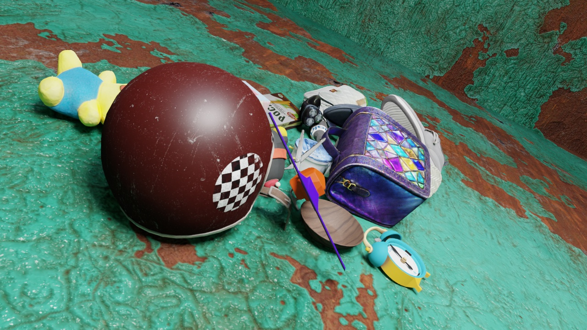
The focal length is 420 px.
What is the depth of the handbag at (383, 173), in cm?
85.4
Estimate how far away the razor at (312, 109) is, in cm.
107.7
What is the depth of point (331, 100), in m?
1.183
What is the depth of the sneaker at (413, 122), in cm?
105.7
